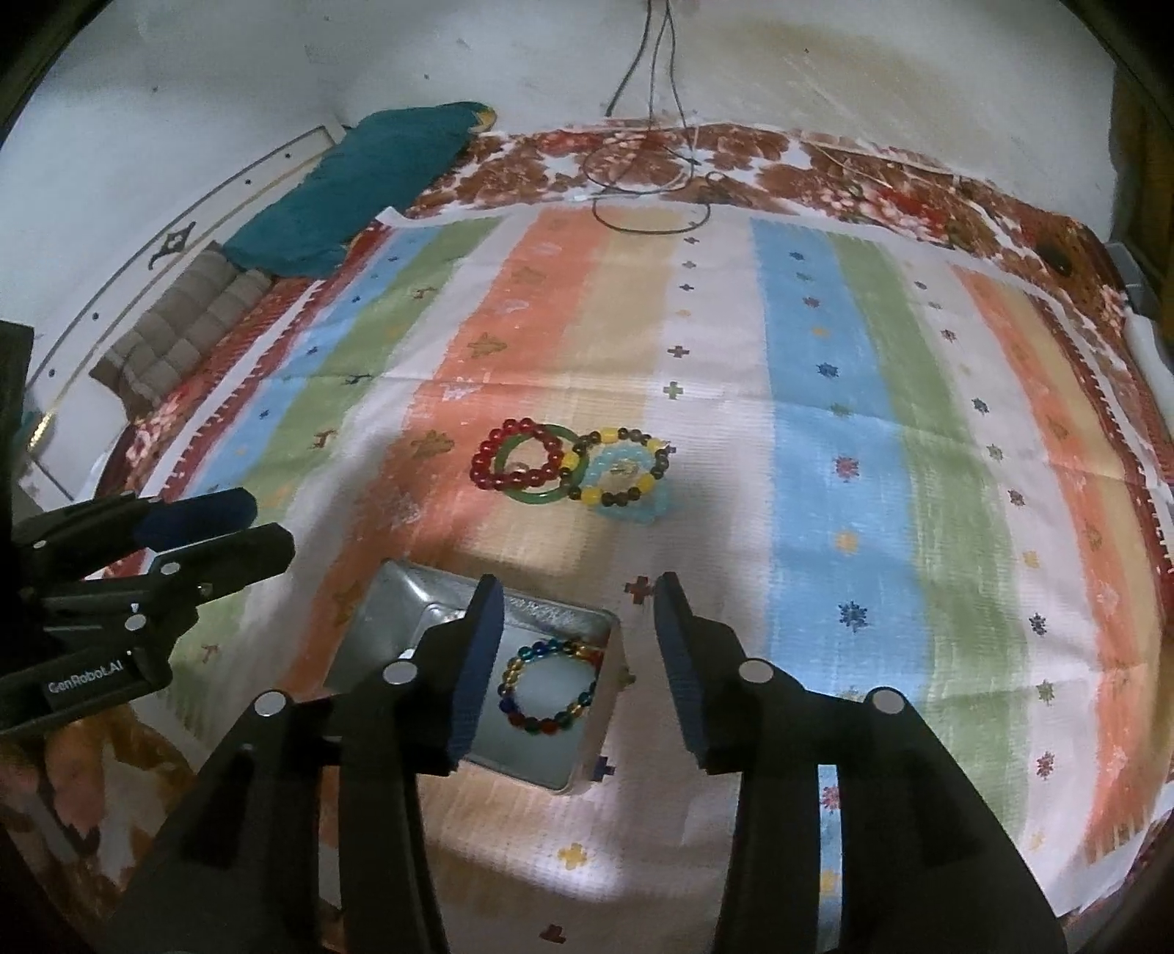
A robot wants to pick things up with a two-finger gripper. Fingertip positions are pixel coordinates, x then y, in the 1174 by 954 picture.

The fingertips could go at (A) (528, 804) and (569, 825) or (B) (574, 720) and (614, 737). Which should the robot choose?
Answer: B

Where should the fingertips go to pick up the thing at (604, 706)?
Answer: [[569, 688], [643, 669]]

